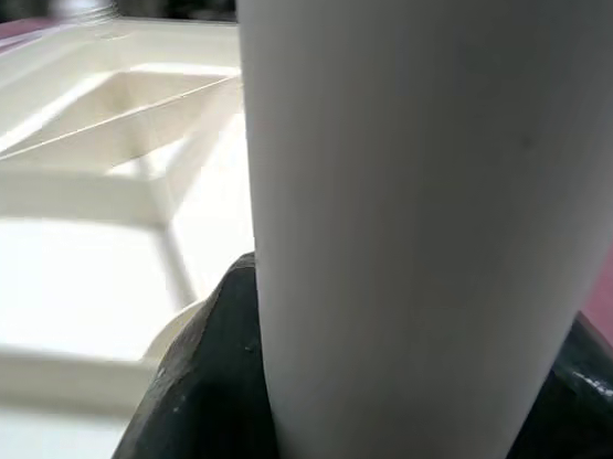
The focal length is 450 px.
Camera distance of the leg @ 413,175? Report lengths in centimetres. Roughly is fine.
5 centimetres

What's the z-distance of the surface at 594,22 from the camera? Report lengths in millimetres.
39 millimetres

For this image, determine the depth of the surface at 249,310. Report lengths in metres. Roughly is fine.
0.06 metres

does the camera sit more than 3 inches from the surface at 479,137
no

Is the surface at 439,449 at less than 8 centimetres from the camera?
yes

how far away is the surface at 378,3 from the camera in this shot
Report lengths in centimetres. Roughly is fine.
4 centimetres

